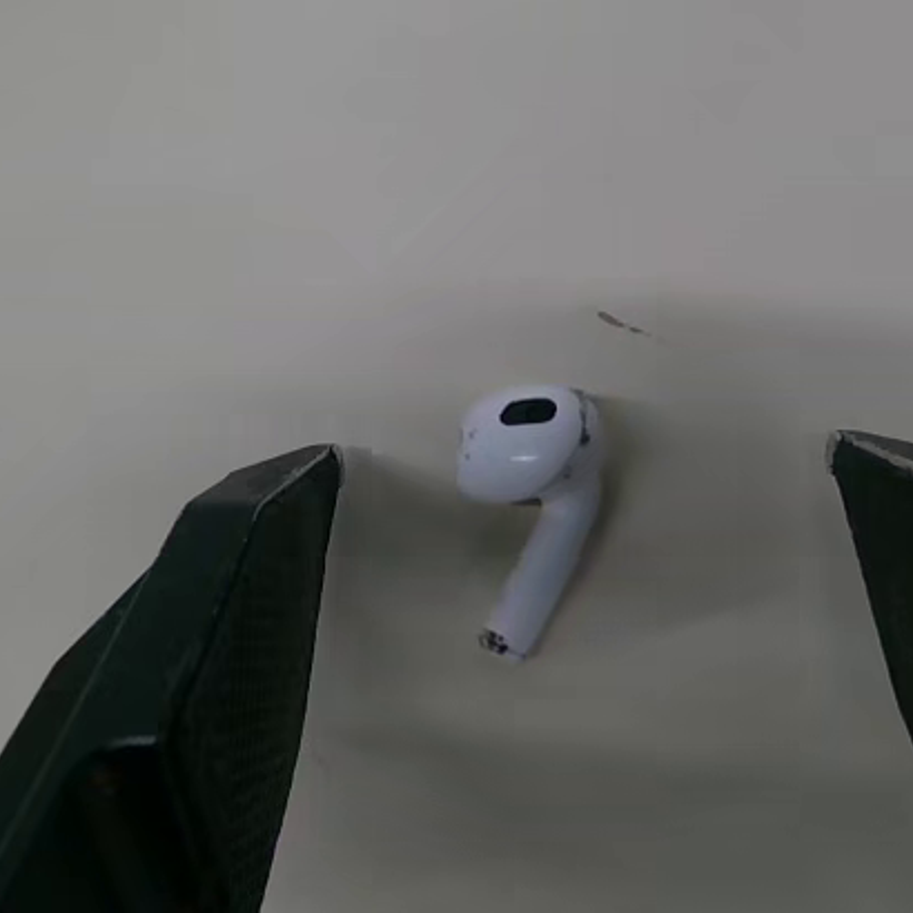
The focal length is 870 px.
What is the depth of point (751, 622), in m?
0.10
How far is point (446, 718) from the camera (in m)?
0.10
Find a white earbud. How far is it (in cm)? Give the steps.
Pixel: (531, 439)
Endpoints: (529, 388), (529, 653)
Span in the image = 653 - 388 = 265 px
True span ≈ 3.1 cm
Depth = focal length * true span / span in the image = 870 * 3.1 / 265 = 10.2 cm
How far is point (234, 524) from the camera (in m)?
0.07
